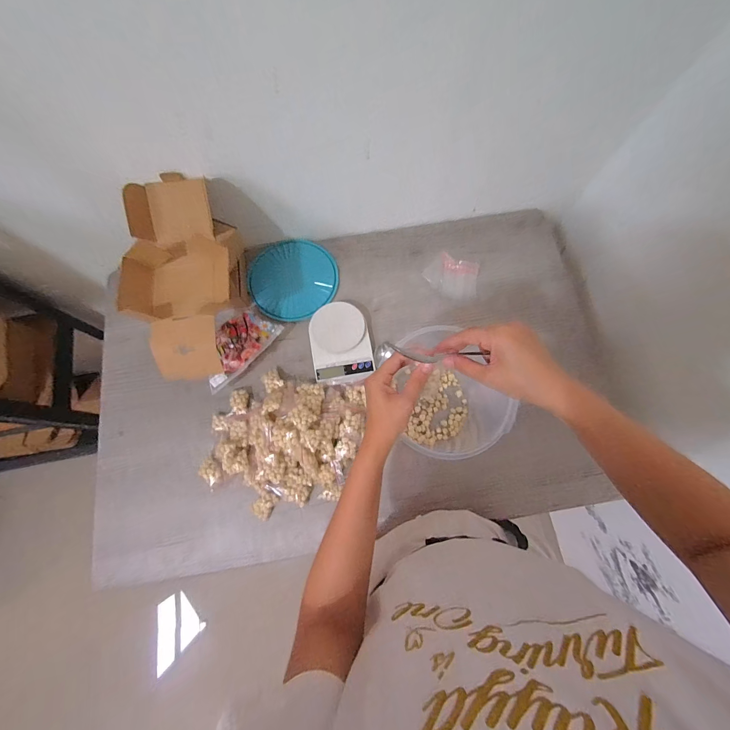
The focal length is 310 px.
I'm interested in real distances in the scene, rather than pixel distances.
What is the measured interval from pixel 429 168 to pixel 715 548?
812 mm

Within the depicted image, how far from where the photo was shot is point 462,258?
2.427ft

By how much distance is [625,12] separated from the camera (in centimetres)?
58.3

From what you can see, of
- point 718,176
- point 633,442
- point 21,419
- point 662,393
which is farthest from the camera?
point 662,393

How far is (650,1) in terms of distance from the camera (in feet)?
1.777

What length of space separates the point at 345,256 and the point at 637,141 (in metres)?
0.658

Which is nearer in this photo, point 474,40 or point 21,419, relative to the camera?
point 474,40

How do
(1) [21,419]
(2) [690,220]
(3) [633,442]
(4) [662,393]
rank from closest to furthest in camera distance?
1. (3) [633,442]
2. (2) [690,220]
3. (1) [21,419]
4. (4) [662,393]

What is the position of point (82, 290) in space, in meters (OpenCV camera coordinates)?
(-0.702, -0.185, 0.781)

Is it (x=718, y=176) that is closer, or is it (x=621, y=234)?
(x=718, y=176)

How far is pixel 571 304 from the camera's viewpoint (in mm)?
737

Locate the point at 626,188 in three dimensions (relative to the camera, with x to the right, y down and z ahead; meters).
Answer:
(0.597, -0.404, 0.716)

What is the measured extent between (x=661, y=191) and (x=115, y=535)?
4.269 ft

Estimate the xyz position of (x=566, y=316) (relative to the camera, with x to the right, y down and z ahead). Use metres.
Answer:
(0.471, -0.113, 0.734)

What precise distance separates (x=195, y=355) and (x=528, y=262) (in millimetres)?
734

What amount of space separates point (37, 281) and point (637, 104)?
1361 mm

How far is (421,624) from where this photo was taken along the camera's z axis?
245mm

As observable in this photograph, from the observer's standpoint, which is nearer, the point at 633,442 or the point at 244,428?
the point at 633,442

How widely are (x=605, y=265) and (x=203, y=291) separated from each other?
38.82 inches

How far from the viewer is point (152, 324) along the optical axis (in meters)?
0.528

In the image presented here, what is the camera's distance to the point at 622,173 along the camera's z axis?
0.714 meters

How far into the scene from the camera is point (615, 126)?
0.682 metres

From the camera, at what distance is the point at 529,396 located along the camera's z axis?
31.4 cm
